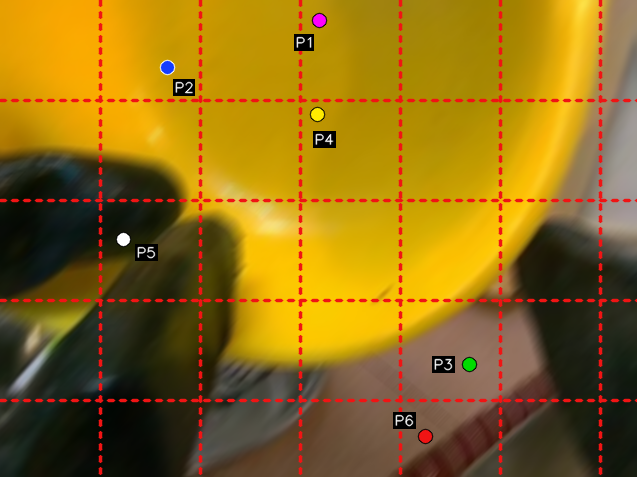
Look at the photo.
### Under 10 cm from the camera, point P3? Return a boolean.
false

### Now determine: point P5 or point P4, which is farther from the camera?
point P4

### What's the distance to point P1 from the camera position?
roughly 12.0 cm

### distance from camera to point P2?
roughly 13.6 cm

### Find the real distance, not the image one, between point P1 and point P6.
roughly 21.6 cm

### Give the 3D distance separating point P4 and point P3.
roughly 24.3 cm

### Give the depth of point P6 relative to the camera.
roughly 26.0 cm

